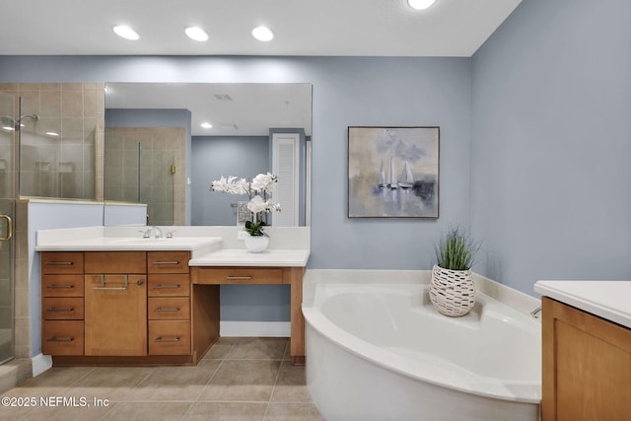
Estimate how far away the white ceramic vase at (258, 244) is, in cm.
234.6
